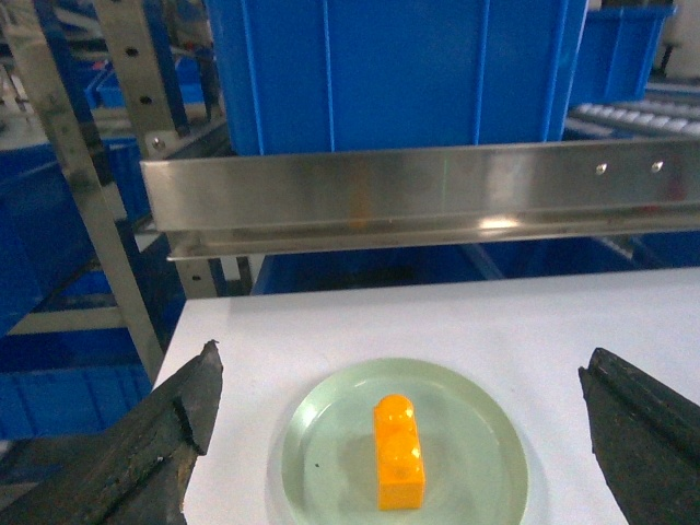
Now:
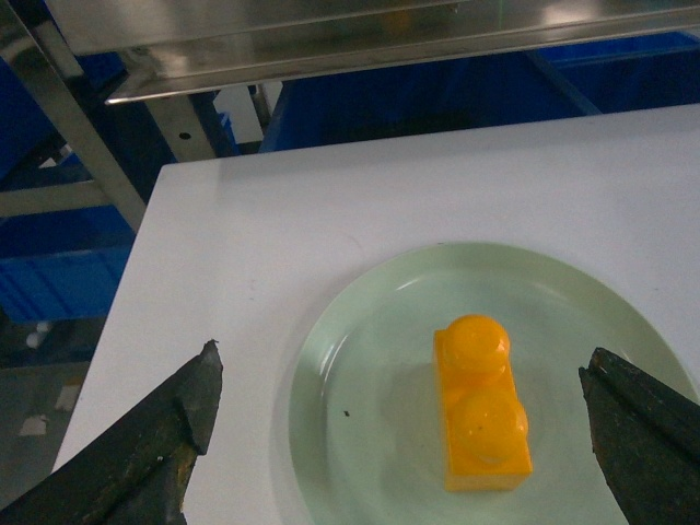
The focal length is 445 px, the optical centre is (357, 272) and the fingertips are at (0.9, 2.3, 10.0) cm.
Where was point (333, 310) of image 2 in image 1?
[310, 398]
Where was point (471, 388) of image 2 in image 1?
[392, 434]
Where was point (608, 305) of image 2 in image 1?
[481, 400]
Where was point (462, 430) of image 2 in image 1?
[386, 456]
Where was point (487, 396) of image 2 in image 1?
[400, 437]
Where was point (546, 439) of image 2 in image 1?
[440, 478]
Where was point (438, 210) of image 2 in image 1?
[380, 338]
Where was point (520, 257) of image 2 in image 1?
[428, 368]
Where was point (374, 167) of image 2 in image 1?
[338, 309]
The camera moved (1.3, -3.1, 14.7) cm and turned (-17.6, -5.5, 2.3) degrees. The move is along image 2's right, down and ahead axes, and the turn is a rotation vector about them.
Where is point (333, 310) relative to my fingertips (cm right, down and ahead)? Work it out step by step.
Match in image 1: (310, 398)
Lens distortion: small
Corrected for the turn = (310, 398) rotated by (17.6, 5.5, -2.3) degrees = (356, 259)
Shift in y = 259 - 310 = -51 px
Pixels from centre = 259 - 272 = -13 px
Depth = (focal length * move down - pixels from centre * move ahead) / shift = (445 * (-3.1) - (-13) * 14.7) / (-51) = (-1379.5 - (-191.1)) / (-51) = -1188.4 / (-51) = 23.3 cm
Right of the camera = (x - centre x) * depth / focal length = (333 - 357) * 23.3 / 445 = -1.3 cm
Down from the camera = (y - centre y) * depth / focal length = (310 - 272) * 23.3 / 445 = 2.0 cm
Offset = (right, down, depth) - fingertips = (-1.3, 2.0, 23.3) - (0.9, 2.3, 10.0) = (-2.2, -0.3, 13.3) cm
Is that point where the fingertips would close? no
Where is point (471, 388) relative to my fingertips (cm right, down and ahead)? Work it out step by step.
Match in image 1: (392, 434)
Lens distortion: small
Corrected for the turn = (392, 434) rotated by (17.6, 5.5, -2.3) degrees = (436, 289)
Shift in y = 289 - 388 = -99 px
Pixels from centre = 289 - 272 = 17 px
Depth = (focal length * move down - pixels from centre * move ahead) / shift = (445 * (-3.1) - 17 * 14.7) / (-99) = (-1379.5 - 249.9) / (-99) = -1629.4 / (-99) = 16.5 cm
Right of the camera = (x - centre x) * depth / focal length = (471 - 357) * 16.5 / 445 = 4.2 cm
Down from the camera = (y - centre y) * depth / focal length = (388 - 272) * 16.5 / 445 = 4.3 cm
Offset = (right, down, depth) - fingertips = (4.2, 4.3, 16.5) - (0.9, 2.3, 10.0) = (3.3, 2.0, 6.5) cm
Is that point where the fingertips would close? no
